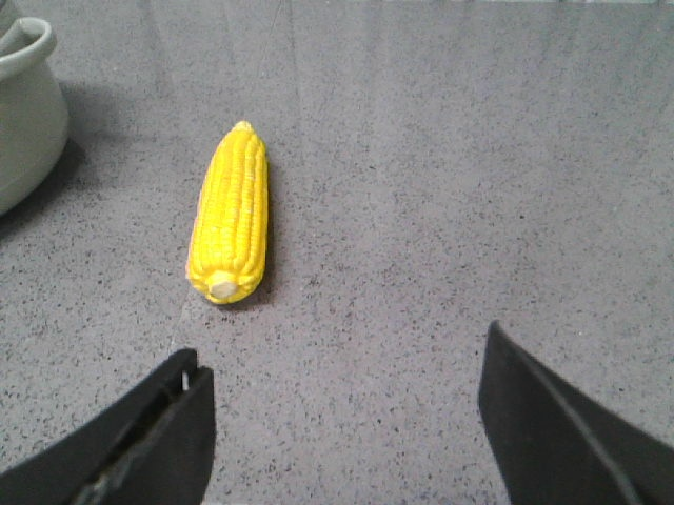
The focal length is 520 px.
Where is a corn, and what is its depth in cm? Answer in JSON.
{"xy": [228, 246], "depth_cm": 31.4}
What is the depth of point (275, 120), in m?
0.493
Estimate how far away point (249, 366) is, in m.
0.309
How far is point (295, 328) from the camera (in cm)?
32.7
